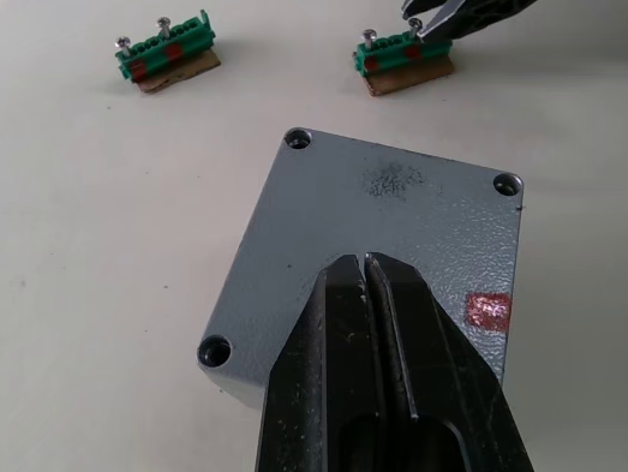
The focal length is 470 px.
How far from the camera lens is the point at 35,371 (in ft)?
0.553

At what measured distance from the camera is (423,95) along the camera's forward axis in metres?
0.222

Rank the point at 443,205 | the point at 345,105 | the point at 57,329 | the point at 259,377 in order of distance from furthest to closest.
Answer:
the point at 345,105 → the point at 57,329 → the point at 443,205 → the point at 259,377

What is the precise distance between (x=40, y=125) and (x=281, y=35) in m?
0.126

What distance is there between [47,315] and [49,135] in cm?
9.0

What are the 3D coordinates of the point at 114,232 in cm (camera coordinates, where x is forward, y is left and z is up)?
(19.4, 8.2, 0.1)

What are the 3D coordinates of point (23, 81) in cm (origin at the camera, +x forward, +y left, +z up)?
(23.6, 14.6, 7.8)

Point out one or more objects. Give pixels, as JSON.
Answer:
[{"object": "lid", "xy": [388, 248]}]

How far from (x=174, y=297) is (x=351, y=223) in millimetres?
87

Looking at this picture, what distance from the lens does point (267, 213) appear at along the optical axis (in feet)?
0.423

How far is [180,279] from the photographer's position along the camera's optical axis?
18.4 cm

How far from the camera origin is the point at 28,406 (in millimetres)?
163

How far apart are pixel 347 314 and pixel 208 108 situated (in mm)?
178

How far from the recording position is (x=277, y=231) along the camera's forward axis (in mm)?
126

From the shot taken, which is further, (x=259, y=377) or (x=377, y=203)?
(x=377, y=203)

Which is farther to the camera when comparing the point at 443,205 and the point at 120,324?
the point at 120,324

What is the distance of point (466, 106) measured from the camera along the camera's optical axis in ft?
0.717

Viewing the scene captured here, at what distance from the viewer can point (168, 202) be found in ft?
0.657
